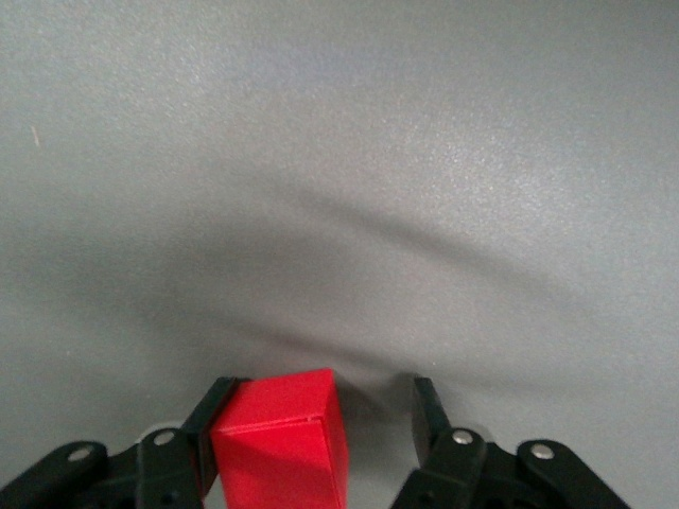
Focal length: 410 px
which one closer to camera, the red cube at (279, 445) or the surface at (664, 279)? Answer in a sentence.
The red cube at (279, 445) is closer to the camera.
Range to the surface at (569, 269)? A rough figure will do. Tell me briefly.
Approximately 15 cm.
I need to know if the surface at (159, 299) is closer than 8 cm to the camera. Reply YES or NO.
NO.
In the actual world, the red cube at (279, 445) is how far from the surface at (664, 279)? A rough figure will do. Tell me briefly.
15 cm
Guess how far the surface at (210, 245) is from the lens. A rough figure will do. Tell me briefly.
About 15 cm from the camera.
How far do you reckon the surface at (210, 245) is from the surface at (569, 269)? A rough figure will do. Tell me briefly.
roughly 13 cm
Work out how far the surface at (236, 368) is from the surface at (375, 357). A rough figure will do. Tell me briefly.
Looks like 5 cm.
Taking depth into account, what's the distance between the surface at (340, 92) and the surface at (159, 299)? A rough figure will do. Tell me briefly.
Somewhere around 10 cm.
